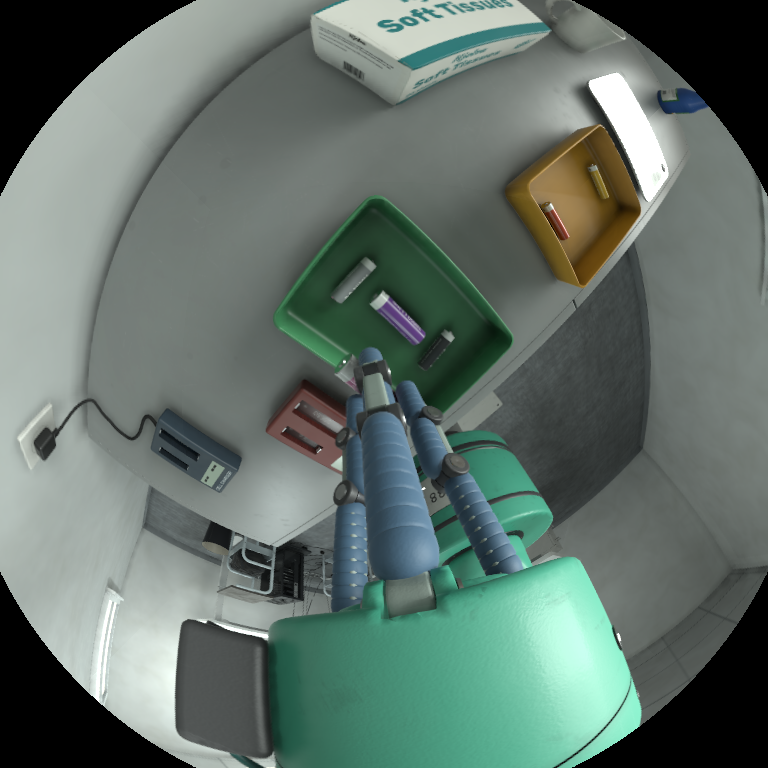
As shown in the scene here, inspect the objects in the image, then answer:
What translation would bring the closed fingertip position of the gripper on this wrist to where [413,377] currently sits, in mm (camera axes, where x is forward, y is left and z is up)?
(122, -37, 14)

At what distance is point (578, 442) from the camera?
1896mm

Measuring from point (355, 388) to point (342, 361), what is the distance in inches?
0.82

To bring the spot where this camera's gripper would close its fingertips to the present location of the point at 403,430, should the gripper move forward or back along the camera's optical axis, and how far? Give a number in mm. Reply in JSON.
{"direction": "back", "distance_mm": 87}

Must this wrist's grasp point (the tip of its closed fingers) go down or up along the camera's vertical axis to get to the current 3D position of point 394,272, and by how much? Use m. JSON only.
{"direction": "up", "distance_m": 0.114}

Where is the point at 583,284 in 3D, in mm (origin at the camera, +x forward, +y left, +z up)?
(221, -232, 116)

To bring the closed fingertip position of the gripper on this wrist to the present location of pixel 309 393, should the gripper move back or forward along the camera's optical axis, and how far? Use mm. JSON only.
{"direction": "forward", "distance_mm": 88}

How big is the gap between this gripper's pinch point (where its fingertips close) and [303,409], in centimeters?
13.9

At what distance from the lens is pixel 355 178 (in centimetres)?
18.4

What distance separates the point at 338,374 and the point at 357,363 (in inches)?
0.58

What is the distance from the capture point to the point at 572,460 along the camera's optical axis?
204.3cm

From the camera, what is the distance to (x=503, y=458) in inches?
20.64

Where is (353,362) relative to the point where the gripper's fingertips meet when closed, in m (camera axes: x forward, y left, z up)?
(-0.005, 0.017, 0.020)

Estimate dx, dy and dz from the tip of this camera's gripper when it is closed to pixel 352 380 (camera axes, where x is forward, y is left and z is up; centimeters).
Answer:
(-0.3, 1.8, 0.9)

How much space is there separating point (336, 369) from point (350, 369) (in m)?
0.01

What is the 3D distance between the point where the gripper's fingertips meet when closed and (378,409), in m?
0.08

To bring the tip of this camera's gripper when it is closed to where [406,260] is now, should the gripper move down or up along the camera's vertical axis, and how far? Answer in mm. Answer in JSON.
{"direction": "up", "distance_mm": 126}

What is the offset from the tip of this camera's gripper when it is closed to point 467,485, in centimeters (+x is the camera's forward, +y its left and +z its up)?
(-6.6, -4.2, -4.1)

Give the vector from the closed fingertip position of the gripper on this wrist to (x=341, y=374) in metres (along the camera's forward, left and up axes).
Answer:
(-0.005, 0.025, 0.012)

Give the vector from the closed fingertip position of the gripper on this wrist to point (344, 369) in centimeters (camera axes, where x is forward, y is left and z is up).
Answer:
(-0.8, 2.3, 1.6)
